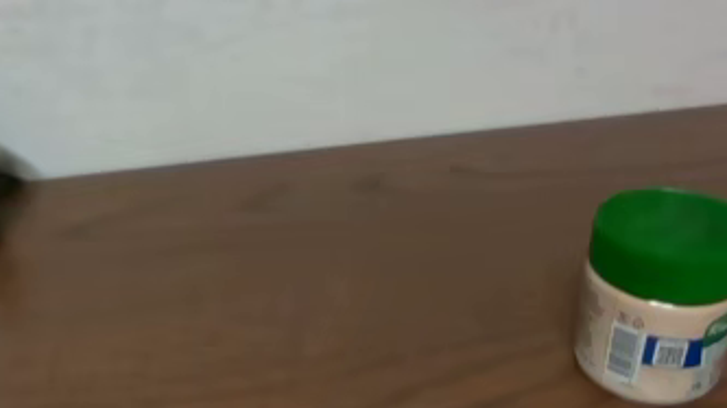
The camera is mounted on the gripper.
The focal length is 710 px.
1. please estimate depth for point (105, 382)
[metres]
0.355
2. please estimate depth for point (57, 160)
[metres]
0.565
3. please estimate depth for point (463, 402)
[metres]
0.338
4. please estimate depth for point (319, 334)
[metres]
0.385
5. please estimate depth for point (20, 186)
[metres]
0.565
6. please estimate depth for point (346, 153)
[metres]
0.591
